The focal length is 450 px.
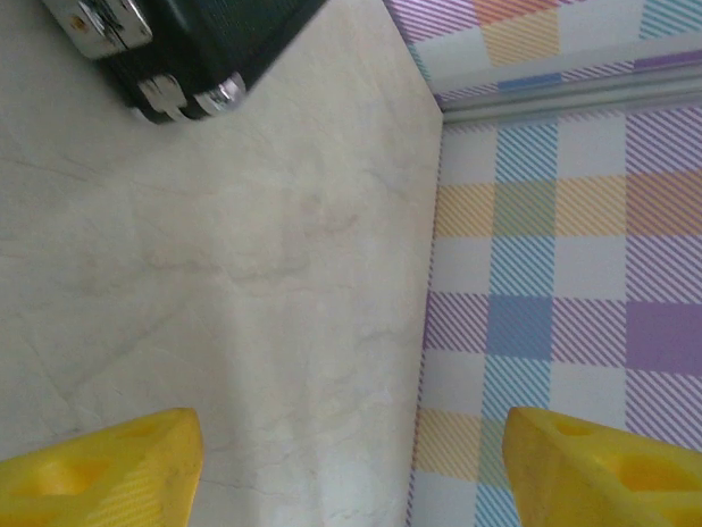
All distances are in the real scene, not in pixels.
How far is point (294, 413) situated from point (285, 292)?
3.82 inches

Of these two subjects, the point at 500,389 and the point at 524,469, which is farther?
the point at 500,389

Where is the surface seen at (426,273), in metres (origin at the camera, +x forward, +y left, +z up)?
(0.631, -0.106, -0.014)

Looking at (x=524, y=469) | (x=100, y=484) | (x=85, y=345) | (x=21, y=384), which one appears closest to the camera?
(x=100, y=484)

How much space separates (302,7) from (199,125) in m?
0.086

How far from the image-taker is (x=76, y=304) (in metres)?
0.193

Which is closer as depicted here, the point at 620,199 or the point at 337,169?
the point at 337,169

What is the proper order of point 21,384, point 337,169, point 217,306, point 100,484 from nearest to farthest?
1. point 100,484
2. point 21,384
3. point 217,306
4. point 337,169

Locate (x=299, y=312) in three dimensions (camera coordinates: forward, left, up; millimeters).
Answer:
(349, 40, -39)

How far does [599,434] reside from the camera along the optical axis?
0.076 metres

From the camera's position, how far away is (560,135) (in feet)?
2.177

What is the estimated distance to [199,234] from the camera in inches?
10.08

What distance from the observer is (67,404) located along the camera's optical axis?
0.625 feet

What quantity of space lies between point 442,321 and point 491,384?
113 mm

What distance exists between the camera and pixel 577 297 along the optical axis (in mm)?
608

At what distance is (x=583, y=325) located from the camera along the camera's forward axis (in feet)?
1.963

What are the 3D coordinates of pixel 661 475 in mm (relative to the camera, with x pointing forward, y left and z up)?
(69, -48, -33)

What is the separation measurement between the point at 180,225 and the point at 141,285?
40 millimetres

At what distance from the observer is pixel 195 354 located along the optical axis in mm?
255

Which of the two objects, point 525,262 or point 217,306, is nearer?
point 217,306

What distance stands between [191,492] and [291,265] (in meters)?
0.254

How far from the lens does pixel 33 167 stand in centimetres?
17.7

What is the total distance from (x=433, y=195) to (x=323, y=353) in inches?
13.84
